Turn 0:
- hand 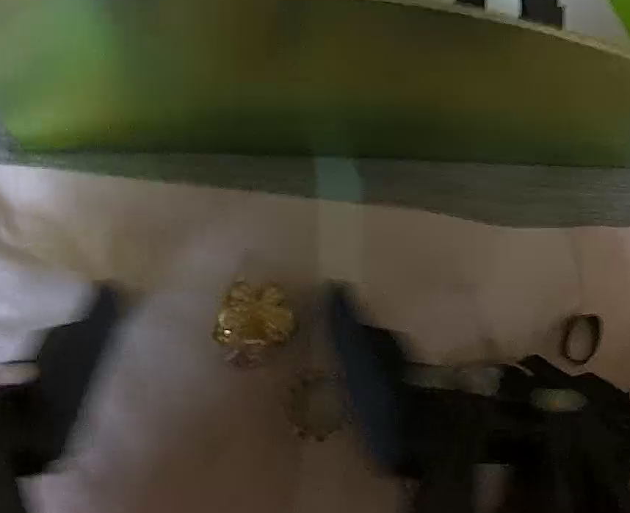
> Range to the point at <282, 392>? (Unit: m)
Approx. 0.125 m.
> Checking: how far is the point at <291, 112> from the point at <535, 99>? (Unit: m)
Approx. 0.078 m.
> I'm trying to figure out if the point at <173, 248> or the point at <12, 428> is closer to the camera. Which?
The point at <12, 428>.
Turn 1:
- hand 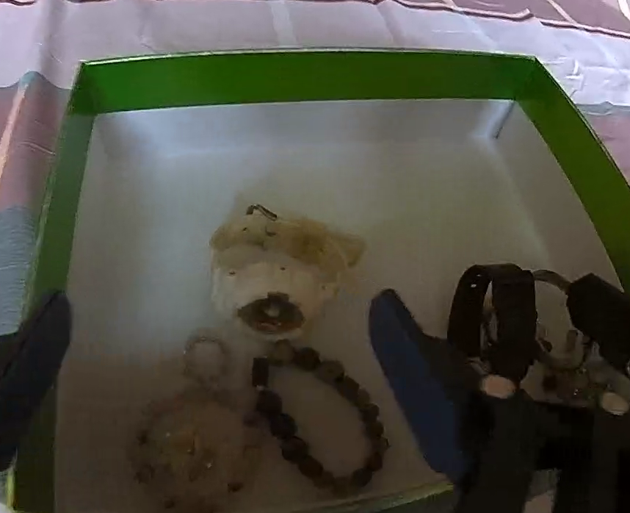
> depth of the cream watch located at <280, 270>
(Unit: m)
Approx. 0.183 m.
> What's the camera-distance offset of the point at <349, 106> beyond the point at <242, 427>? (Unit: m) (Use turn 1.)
Approx. 0.066 m.
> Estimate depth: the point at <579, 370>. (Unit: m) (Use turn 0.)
Approx. 0.154 m.
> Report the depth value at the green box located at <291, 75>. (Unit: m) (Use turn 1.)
Approx. 0.222 m.
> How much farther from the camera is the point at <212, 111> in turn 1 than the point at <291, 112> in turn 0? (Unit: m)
0.112 m.
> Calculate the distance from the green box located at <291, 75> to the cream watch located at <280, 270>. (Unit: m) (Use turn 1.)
Approx. 0.107 m.
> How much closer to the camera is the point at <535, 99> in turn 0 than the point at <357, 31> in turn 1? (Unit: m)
0.242 m.
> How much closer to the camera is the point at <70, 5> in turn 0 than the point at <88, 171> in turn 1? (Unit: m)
0.128 m.
